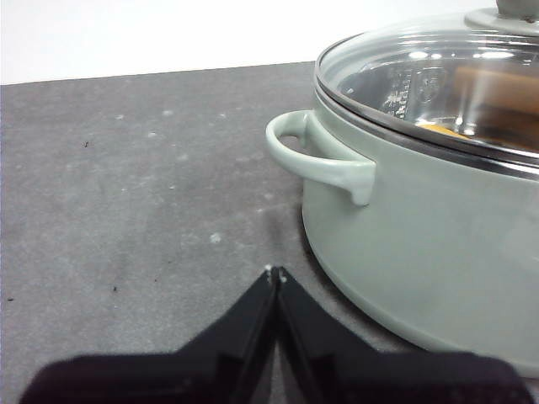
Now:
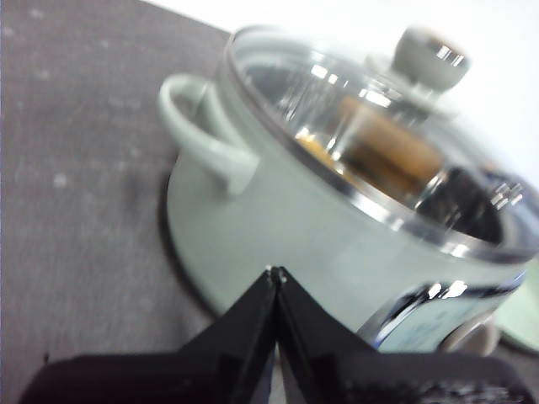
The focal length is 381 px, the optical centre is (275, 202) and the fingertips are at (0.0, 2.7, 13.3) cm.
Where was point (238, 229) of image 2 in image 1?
[379, 238]
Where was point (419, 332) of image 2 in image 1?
out of view
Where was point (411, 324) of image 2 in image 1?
out of view
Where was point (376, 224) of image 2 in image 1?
out of view
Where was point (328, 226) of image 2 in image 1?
[482, 207]
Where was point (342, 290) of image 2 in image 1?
[527, 275]
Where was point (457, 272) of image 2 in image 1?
out of view
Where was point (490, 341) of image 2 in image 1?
out of view
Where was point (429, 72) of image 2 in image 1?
out of view
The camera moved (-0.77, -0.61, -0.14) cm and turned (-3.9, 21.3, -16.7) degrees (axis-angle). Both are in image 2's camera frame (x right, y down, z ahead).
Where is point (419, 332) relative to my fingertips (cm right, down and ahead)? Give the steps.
Same point in image 1: out of view, so can't triangulate
Estimated depth ≈ 19.9 cm
Right of the camera = (x - centre x) · depth / focal length = (419 - 275) · 19.9 / 381 = 7.5 cm
Down from the camera = (y - centre y) · depth / focal length = (332 - 202) · 19.9 / 381 = 6.8 cm
From the fingertips = (right, down, depth) - fingertips = (7.5, 6.8, 19.9) - (0.0, 2.7, 13.3) = (7.5, 4.1, 6.6) cm
Would the fingertips close on that exact spot? no
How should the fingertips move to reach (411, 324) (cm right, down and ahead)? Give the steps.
Same point in image 1: out of view, so can't triangulate
Estimated depth ≈ 19.5 cm
Right of the camera = (x - centre x) · depth / focal length = (411 - 275) · 19.5 / 381 = 7.0 cm
Down from the camera = (y - centre y) · depth / focal length = (324 - 202) · 19.5 / 381 = 6.2 cm
From the fingertips = (right, down, depth) - fingertips = (7.0, 6.2, 19.5) - (0.0, 2.7, 13.3) = (7.0, 3.5, 6.2) cm
Would the fingertips close on that exact spot? no
